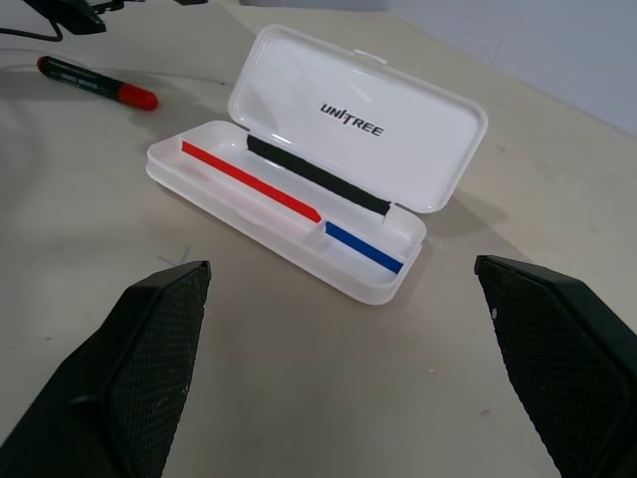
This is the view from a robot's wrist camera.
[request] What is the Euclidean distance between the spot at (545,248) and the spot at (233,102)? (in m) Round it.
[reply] 0.27
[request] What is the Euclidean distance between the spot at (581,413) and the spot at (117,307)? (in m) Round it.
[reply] 0.08
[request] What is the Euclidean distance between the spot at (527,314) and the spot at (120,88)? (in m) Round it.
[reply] 0.37
